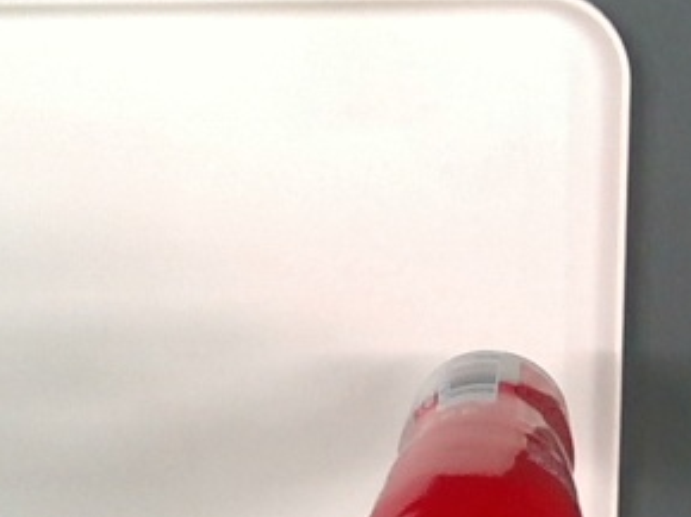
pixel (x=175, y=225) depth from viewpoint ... 383 millimeters.
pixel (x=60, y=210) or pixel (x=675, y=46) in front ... Pixel (x=675, y=46).
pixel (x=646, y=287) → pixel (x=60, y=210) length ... 235 millimeters.
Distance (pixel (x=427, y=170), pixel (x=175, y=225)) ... 104 millimeters.
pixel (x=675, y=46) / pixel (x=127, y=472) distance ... 286 millimeters.
